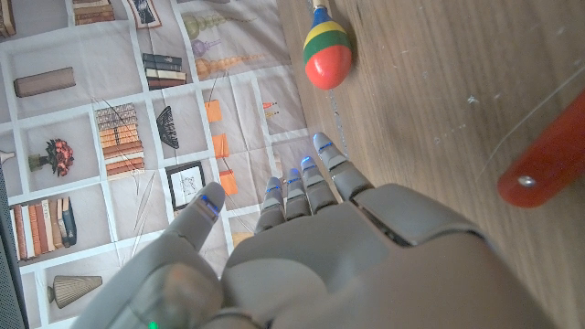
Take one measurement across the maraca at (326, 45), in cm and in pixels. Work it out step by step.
True span ≈ 5.1 cm
Edge pixels: (303, 45), (350, 45)
Apparent span = 350 - 303 = 47 px
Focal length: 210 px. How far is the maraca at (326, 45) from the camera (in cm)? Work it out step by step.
Distance from the camera = focal length · true span / apparent span = 210 · 5.1 / 47 = 22.8 cm
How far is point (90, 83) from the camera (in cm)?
56.0
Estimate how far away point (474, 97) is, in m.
0.118
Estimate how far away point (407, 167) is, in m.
0.194
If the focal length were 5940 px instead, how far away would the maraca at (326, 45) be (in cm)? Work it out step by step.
Distance from the camera = focal length · true span / apparent span = 5940 · 5.1 / 47 = 644.6 cm
